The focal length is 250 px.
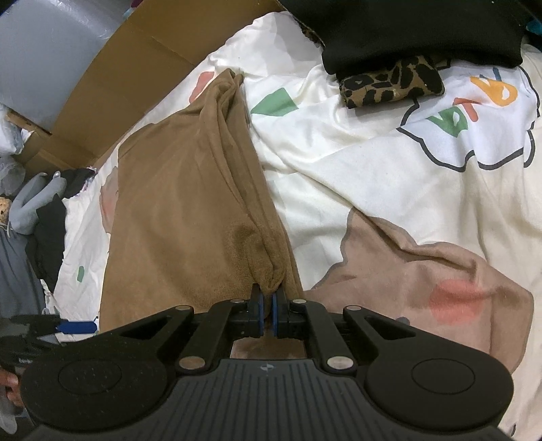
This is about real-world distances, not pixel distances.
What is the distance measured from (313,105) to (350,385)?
0.754 feet

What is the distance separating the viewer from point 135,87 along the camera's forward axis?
0.464 metres

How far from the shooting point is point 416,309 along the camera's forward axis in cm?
13.2

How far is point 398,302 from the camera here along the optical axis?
13.9 centimetres

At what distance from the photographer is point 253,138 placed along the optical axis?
0.244 metres

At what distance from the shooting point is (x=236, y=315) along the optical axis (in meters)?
0.095

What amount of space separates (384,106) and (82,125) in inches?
30.17

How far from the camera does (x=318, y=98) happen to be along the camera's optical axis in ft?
0.724

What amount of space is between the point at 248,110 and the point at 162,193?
0.431 ft

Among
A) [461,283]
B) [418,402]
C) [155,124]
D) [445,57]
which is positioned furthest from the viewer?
[155,124]

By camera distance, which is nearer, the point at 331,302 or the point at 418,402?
the point at 418,402

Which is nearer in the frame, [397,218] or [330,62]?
[397,218]

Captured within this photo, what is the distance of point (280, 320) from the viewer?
0.313 ft

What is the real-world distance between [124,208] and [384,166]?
0.301 metres

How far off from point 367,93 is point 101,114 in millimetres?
677

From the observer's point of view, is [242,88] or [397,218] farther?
[242,88]

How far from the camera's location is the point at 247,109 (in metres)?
0.258

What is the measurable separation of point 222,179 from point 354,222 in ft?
0.358

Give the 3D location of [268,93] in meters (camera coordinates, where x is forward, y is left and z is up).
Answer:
(0.254, 0.003, 0.155)

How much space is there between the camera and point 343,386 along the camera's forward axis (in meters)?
0.047

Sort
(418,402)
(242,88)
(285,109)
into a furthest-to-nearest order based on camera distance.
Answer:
(242,88) → (285,109) → (418,402)

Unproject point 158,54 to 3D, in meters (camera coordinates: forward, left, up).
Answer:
(0.391, 0.236, 0.371)

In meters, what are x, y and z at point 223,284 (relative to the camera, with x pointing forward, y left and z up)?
(0.177, 0.034, -0.038)
